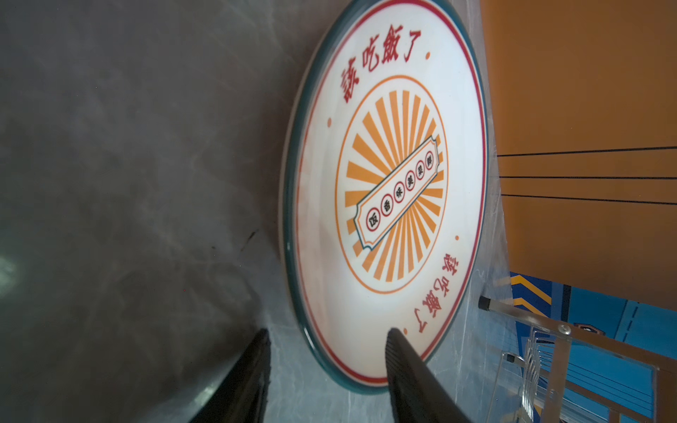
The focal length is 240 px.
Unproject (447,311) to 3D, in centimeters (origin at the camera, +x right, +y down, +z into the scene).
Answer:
(8.9, 7.4, 18.0)

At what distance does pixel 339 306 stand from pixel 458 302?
4.83 inches

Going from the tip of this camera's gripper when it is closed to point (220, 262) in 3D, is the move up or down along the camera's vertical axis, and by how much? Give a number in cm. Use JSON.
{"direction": "up", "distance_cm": 3.2}

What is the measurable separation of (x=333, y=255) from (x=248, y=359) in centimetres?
5.3

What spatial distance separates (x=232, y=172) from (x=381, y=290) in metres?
0.107

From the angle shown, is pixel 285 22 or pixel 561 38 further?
pixel 561 38

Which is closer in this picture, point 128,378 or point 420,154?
point 128,378

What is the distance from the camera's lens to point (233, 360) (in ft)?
0.302

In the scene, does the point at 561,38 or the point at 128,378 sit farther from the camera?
the point at 561,38

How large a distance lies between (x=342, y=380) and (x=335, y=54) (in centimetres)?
12.1

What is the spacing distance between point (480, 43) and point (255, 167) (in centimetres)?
26.2

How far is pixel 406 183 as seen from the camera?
0.501ft

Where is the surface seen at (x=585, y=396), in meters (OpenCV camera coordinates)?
(0.443, 0.305, 0.411)

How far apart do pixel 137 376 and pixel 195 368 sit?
0.016 metres

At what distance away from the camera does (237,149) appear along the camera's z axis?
0.084m

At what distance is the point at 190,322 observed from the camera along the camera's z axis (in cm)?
8.1

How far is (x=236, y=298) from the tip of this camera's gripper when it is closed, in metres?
0.040

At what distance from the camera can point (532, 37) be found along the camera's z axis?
247 millimetres

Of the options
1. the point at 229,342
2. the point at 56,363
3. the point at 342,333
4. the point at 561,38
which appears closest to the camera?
the point at 56,363

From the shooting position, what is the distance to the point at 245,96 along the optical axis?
0.275 ft

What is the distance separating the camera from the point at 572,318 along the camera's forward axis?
19.02 inches

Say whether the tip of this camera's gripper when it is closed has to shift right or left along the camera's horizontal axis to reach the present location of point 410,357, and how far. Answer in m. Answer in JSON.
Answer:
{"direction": "right", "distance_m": 0.027}

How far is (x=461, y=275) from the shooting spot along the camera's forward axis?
0.195 m

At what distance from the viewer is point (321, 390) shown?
0.416ft

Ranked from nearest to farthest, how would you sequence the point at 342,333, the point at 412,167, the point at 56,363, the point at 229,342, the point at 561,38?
the point at 56,363, the point at 229,342, the point at 342,333, the point at 412,167, the point at 561,38

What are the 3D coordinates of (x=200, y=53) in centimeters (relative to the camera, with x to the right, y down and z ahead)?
(-4.0, -4.5, 7.4)

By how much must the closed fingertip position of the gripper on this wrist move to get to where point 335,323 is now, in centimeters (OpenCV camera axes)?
(0.3, -0.1, 1.6)
